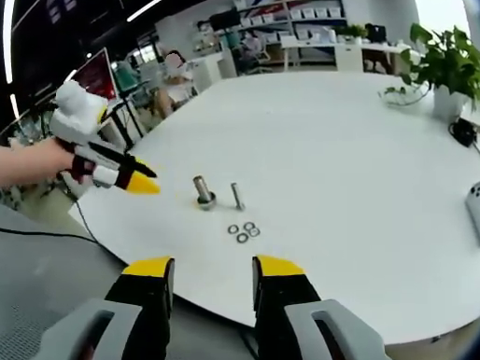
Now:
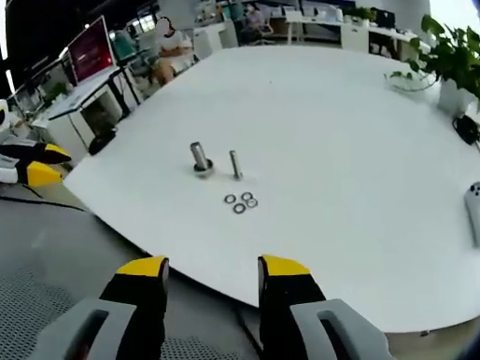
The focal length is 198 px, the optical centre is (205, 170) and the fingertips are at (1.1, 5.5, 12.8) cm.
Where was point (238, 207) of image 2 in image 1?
[241, 236]
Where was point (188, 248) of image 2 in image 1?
[192, 277]
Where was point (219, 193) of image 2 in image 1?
[222, 224]
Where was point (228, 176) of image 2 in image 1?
[230, 208]
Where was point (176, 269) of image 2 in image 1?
[181, 297]
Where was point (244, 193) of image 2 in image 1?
[246, 223]
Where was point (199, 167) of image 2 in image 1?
[202, 199]
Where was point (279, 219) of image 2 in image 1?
[281, 246]
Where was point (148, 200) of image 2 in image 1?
[152, 232]
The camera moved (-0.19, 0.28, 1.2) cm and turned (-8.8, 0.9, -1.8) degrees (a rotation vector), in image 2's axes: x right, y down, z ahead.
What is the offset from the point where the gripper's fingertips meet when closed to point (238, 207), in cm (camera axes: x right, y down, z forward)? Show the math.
In image 1: (241, 236)
Lens distortion: small
Without the rotation = (241, 236) rotated by (8.8, -0.9, 1.8) degrees = (235, 204)
Shift in x = 235 - 238 = -3 px, too small to triangulate
Depth by eye ~ 29.5 cm
Right of the camera = (x - centre x) * depth / focal length = (238 - 205) * 29.5 / 198 = 4.9 cm
Down from the camera = (y - centre y) * depth / focal length = (207 - 170) * 29.5 / 198 = 5.5 cm
From the fingertips = (right, down, depth) - fingertips = (4.9, 5.5, 29.5) - (1.1, 5.5, 12.8) = (3.8, 0.0, 16.7) cm
Would the fingertips close on that exact spot? no
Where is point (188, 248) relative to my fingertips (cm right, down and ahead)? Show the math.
In image 1: (192, 277)
Lens distortion: too large to triangulate
Depth by eye ~ 26.9 cm
Right of the camera ~ -2.5 cm
Down from the camera ~ 11.3 cm
From the fingertips = (right, down, depth) - fingertips = (-2.5, 11.3, 26.9) - (1.1, 5.5, 12.8) = (-3.6, 5.8, 14.1) cm
Would the fingertips close on that exact spot? no
